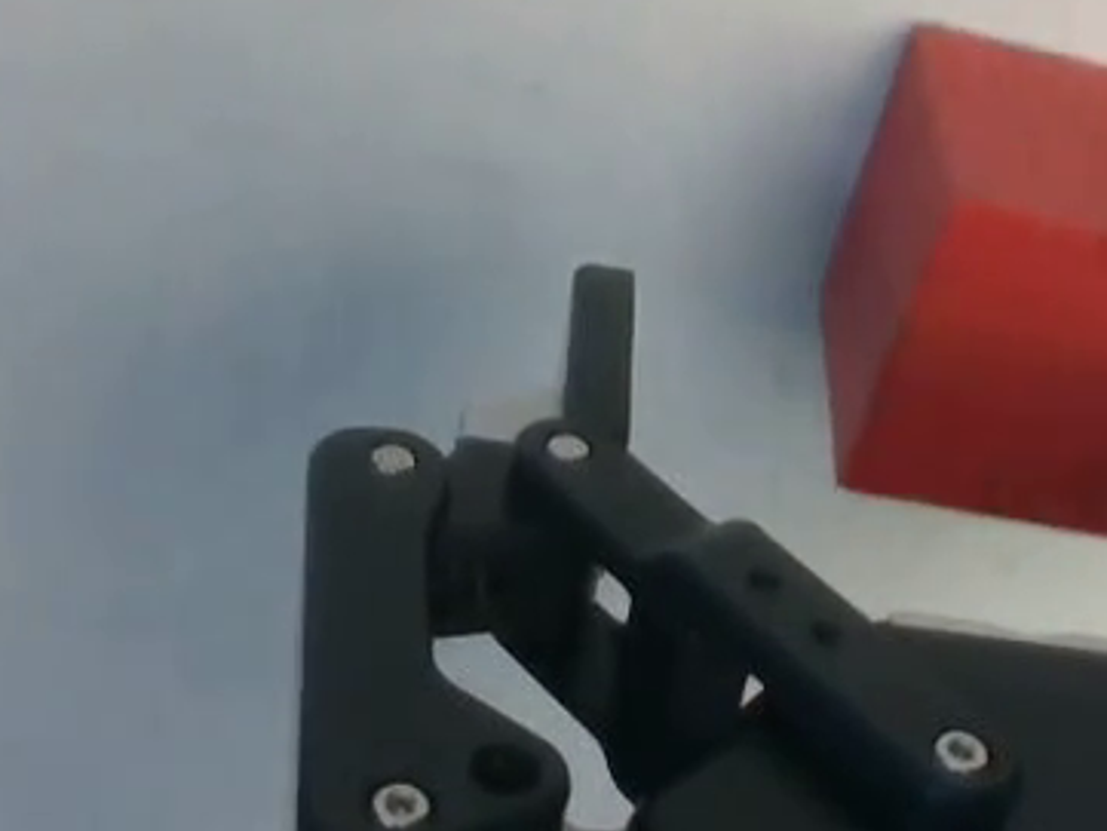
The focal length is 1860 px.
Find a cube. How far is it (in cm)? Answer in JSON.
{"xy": [1050, 277], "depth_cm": 24.3}
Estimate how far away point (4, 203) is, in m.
0.29
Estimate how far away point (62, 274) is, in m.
0.30
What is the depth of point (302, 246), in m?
0.30
